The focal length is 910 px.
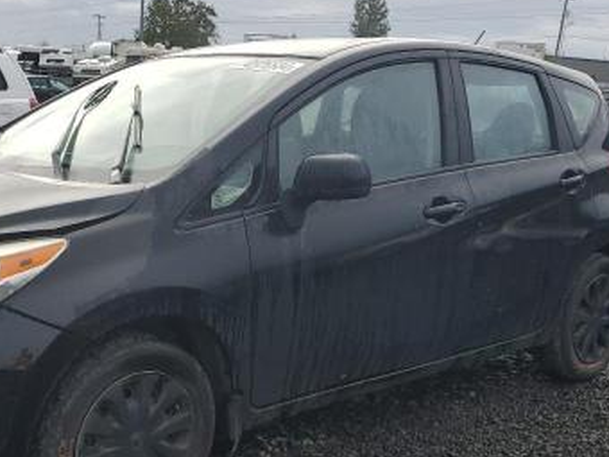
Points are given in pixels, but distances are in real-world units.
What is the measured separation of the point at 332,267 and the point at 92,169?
0.95m

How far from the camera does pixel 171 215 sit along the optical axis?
117 inches

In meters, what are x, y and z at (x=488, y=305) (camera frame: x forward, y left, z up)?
(4.04, -0.79, -0.34)

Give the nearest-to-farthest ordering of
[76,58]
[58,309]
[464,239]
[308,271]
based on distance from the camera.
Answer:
[58,309] < [308,271] < [464,239] < [76,58]

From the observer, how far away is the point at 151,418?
9.53 ft

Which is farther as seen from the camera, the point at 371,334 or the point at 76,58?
the point at 76,58

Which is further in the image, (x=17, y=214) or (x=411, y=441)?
(x=411, y=441)

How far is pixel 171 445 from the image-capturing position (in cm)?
298

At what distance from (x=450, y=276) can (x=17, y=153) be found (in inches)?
73.2

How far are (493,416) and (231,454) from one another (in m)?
1.32

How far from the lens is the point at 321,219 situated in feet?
10.9

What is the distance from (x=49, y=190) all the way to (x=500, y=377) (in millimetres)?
2786

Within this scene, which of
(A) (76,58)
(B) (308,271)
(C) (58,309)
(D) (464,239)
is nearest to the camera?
(C) (58,309)

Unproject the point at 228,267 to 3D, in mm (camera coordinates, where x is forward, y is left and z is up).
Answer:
(3040, 254, -132)

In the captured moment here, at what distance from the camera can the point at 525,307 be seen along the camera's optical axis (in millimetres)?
4283

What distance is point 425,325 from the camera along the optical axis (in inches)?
147

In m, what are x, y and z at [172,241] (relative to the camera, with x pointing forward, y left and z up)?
(2.93, 0.43, -0.04)

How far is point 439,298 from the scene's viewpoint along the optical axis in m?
3.78

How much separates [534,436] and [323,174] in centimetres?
172

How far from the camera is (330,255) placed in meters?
3.33

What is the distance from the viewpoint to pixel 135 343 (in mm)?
2829

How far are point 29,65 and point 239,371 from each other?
41.0 m

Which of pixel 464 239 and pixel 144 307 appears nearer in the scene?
pixel 144 307
